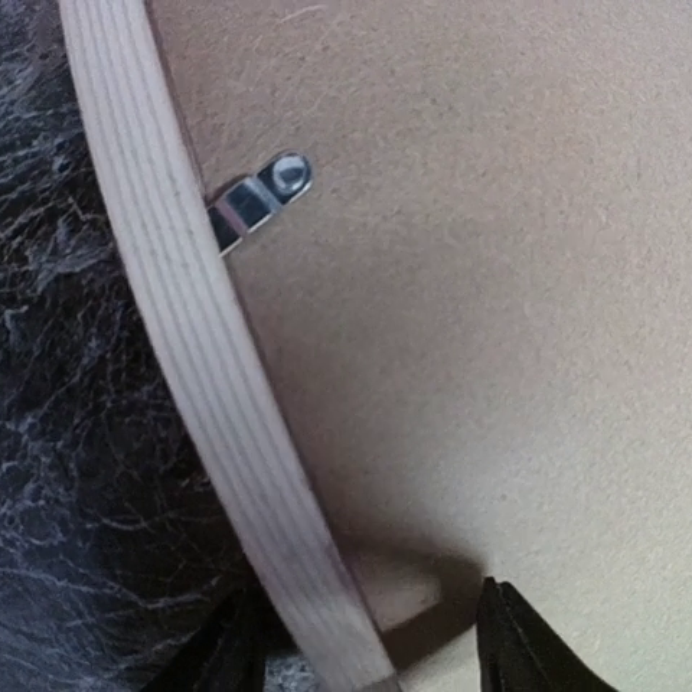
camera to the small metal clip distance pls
About 0.085 m.

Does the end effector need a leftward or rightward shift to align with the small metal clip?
Left.

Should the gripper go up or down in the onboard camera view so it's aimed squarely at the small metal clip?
Up.

